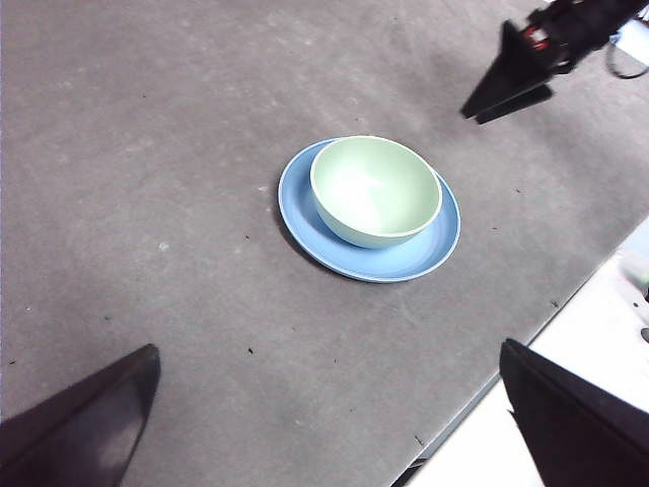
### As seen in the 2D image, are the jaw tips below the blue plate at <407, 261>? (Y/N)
Y.

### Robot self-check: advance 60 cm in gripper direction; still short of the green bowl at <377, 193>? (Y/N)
N

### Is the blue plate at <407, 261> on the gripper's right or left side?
The blue plate at <407, 261> lies to the gripper's right.

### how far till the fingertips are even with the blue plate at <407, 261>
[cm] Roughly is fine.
The forward offset of the blue plate at <407, 261> from the gripper's fingertips along the gripper's axis is 33 cm.

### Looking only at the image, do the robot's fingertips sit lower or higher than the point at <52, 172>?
In the image, the robot's fingertips appear lower than the point at <52, 172>.

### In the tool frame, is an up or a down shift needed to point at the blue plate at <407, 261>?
In the gripper frame, pointing straight at the blue plate at <407, 261> requires the gripper to move down.

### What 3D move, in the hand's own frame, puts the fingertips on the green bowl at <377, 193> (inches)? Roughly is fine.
In the end effector's own frame, reaching the green bowl at <377, 193> takes a move of 2 in to the right, 2 in down and 16 in forward.

